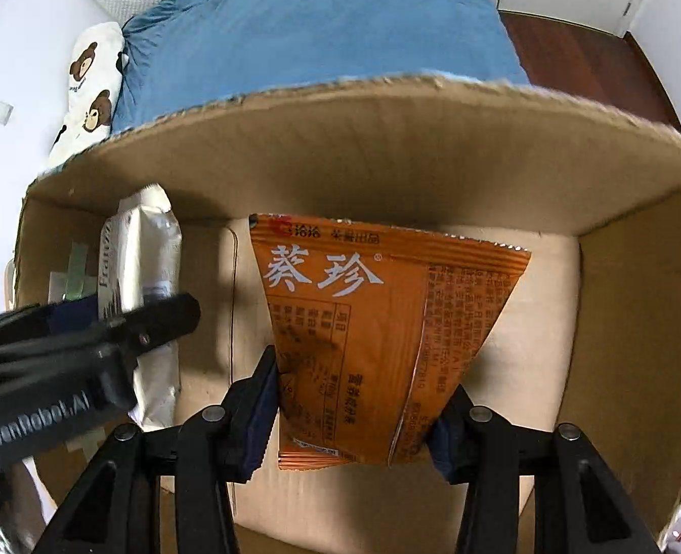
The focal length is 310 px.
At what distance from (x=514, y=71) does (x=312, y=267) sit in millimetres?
686

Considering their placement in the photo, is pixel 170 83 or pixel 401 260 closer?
pixel 401 260

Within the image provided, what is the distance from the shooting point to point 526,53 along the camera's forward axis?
1.564 feet

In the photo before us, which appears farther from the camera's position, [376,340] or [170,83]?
[170,83]

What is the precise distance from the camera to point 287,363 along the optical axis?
85 millimetres

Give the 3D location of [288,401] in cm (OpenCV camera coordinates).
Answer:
(-1.6, 3.9, 9.1)

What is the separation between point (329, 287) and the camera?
0.243ft

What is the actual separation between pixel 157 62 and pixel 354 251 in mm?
1131

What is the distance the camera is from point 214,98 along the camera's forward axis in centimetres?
63.0

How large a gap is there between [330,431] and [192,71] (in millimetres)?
941

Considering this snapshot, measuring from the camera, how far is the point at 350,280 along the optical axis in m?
0.073

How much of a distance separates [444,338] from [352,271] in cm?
2.8

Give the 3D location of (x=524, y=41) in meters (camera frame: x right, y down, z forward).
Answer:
(0.431, -0.552, 0.479)

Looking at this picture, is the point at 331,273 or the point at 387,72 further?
the point at 387,72

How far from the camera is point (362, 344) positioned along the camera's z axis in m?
0.078

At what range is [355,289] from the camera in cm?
7.3

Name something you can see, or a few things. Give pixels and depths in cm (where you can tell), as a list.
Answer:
- orange packet (374, 333): 7.6 cm
- cardboard box (398, 158)

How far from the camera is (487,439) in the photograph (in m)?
0.064
